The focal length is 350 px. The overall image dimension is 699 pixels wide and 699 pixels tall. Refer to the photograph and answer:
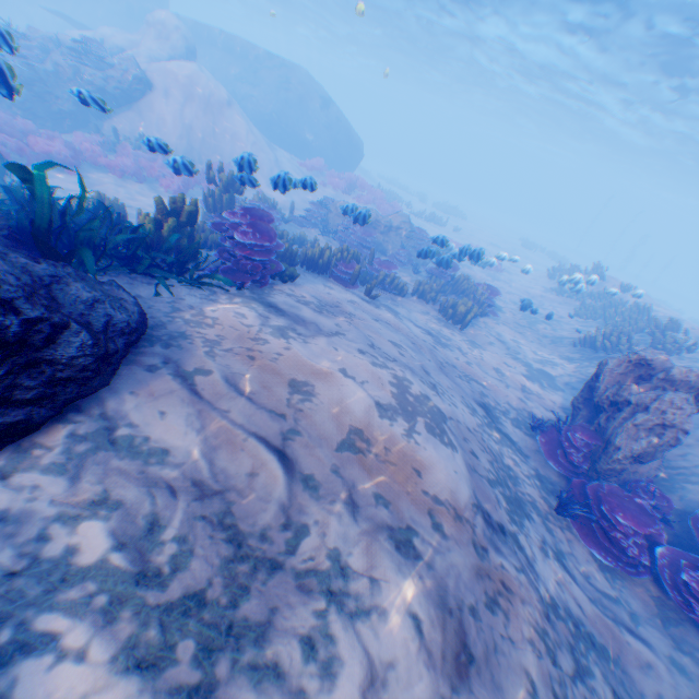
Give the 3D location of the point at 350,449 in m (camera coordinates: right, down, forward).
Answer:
(0.01, 1.01, 3.52)

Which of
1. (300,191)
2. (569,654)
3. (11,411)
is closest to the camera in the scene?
(11,411)

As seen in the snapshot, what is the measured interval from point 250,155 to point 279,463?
689cm

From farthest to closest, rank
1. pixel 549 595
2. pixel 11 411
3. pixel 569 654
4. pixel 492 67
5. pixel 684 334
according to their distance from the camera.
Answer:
pixel 492 67, pixel 684 334, pixel 549 595, pixel 569 654, pixel 11 411

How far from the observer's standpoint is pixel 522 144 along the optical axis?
71938 mm

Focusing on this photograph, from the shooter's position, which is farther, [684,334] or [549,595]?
[684,334]

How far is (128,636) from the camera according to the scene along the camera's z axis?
1915 millimetres

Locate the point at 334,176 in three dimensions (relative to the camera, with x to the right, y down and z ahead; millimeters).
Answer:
(-906, -10634, 21469)

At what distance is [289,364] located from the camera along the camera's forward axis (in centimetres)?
434

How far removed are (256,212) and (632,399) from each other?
812 centimetres

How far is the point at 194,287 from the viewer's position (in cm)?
563

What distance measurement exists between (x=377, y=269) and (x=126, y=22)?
33611mm

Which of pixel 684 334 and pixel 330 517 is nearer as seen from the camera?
pixel 330 517

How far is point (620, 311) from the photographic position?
15.4 meters

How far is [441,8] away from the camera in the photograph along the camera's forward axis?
24047mm

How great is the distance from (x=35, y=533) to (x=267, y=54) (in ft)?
108

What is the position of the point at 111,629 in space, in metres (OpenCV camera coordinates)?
(-1.30, 1.54, 1.92)

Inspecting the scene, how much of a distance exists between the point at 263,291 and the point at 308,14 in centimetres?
4988

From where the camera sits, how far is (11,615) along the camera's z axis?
1.84m

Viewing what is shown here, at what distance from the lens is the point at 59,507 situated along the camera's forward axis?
7.55 feet

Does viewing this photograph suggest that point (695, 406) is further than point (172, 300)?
Yes

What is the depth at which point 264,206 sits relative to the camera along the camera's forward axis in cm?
1258

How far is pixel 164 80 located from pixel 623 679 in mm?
23306
